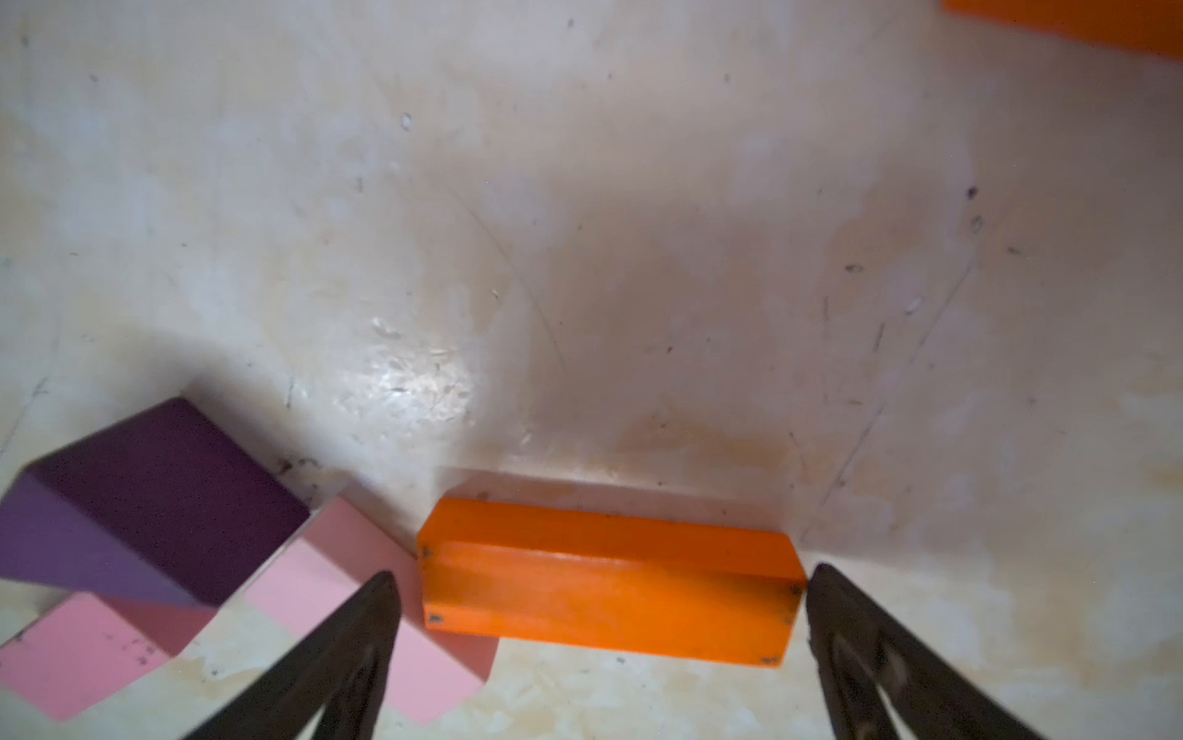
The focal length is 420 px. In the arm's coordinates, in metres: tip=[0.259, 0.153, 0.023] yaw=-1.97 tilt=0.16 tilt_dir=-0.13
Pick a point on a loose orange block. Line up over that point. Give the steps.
Loose orange block: at (607, 589)
Going straight down, the gripper lands at: (593, 596)
Offset right in the picture ≈ 0.003 m
Offset up in the picture ≈ 0.002 m
Picture right, in the arm's axes = (cos(yaw), sin(yaw)) = (cos(-1.97), sin(-1.97)) = (-0.389, -0.921)
Picture up, in the arm's axes = (-sin(yaw), cos(yaw)) = (0.921, -0.389)
Move = offset right × picture right + offset up × picture up = 0.003 × (-0.389, -0.921) + 0.002 × (0.921, -0.389) = (0.001, -0.004) m
Goal = tip + move = (0.259, 0.153) + (0.001, -0.004) = (0.260, 0.149) m
Distance to move = √(0.001² + (-0.004)²) = 0.004 m
Lined up to begin with (within 0.02 m)? 0.004 < 0.02, so yes
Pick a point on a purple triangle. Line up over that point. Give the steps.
Purple triangle: at (146, 500)
Going straight down, the gripper lands at: (593, 596)
Offset right in the picture ≈ -0.094 m
Offset up in the picture ≈ 0.025 m
Picture right, in the arm's axes = (cos(yaw), sin(yaw)) = (cos(-1.97), sin(-1.97)) = (-0.389, -0.921)
Picture up, in the arm's axes = (-sin(yaw), cos(yaw)) = (0.921, -0.389)
Move = offset right × picture right + offset up × picture up = -0.094 × (-0.389, -0.921) + 0.025 × (0.921, -0.389) = (0.060, 0.077) m
Goal = tip + move = (0.259, 0.153) + (0.060, 0.077) = (0.319, 0.230) m
Distance to move = √(0.060² + 0.077²) = 0.098 m
Lined up to begin with (within 0.02 m)? 0.098 ≥ 0.02, so no
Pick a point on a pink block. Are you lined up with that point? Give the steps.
Pink block: at (423, 673)
Going straight down, the gripper lands at: (593, 596)
Offset right in the picture ≈ -0.045 m
Offset up in the picture ≈ -0.029 m
Picture right, in the arm's axes = (cos(yaw), sin(yaw)) = (cos(-1.97), sin(-1.97)) = (-0.389, -0.921)
Picture up, in the arm's axes = (-sin(yaw), cos(yaw)) = (0.921, -0.389)
Move = offset right × picture right + offset up × picture up = -0.045 × (-0.389, -0.921) + (-0.029) × (0.921, -0.389) = (-0.009, 0.053) m
Goal = tip + move = (0.259, 0.153) + (-0.009, 0.053) = (0.250, 0.206) m
Distance to move = √((-0.009)² + 0.053²) = 0.054 m
Lined up (within 0.02 m)? 0.054 ≥ 0.02, so no
